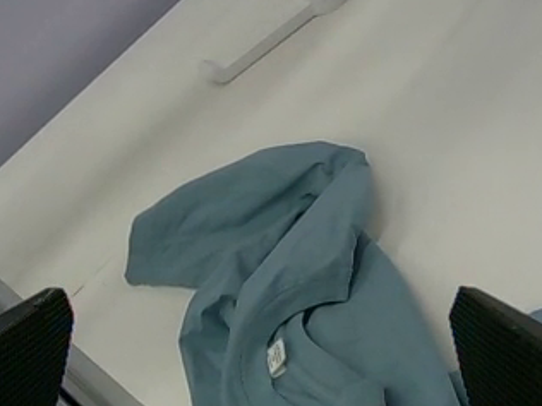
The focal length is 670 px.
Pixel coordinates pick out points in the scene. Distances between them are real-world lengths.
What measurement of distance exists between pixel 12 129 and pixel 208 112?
12.14 inches

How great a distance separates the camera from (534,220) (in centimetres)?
54.5

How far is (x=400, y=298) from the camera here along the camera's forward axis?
510 millimetres

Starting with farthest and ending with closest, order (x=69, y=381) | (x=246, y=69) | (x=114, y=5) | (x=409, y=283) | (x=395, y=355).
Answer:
(x=114, y=5) > (x=246, y=69) > (x=69, y=381) > (x=409, y=283) > (x=395, y=355)

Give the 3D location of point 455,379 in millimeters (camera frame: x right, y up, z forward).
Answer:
(122, -117, 444)

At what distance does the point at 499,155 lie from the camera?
600 mm

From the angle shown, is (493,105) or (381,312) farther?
(493,105)

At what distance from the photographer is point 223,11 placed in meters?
0.93

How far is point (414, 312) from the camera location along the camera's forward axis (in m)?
0.49

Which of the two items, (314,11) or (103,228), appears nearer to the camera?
(103,228)

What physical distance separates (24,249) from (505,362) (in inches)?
27.69

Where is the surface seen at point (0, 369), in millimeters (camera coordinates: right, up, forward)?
(-46, -28, 112)

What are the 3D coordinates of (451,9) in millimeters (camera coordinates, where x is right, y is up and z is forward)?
(202, 217, 757)

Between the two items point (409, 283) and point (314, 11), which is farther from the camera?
point (314, 11)

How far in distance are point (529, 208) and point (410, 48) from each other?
0.846 ft

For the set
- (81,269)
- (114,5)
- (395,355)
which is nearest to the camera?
(395,355)

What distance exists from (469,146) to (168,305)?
313 millimetres

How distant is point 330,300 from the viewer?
0.53 m

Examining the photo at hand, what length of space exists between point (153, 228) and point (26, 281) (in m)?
0.17

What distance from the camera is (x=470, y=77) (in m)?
0.68

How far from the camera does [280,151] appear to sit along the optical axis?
0.65m

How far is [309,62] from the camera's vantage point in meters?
0.78

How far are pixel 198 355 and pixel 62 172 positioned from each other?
369mm
